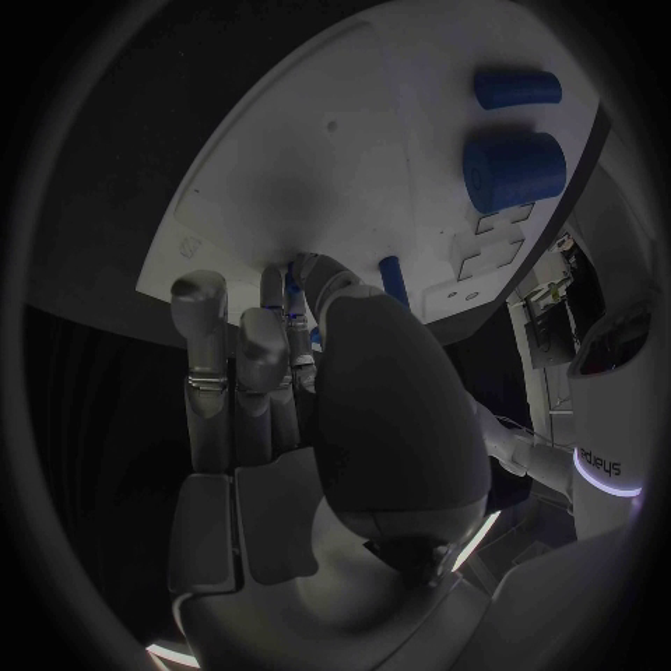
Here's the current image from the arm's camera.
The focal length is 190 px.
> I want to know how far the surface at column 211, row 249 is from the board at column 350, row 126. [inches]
4 in
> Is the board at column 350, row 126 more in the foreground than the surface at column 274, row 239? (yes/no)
Yes
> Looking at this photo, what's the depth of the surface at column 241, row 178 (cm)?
7 cm
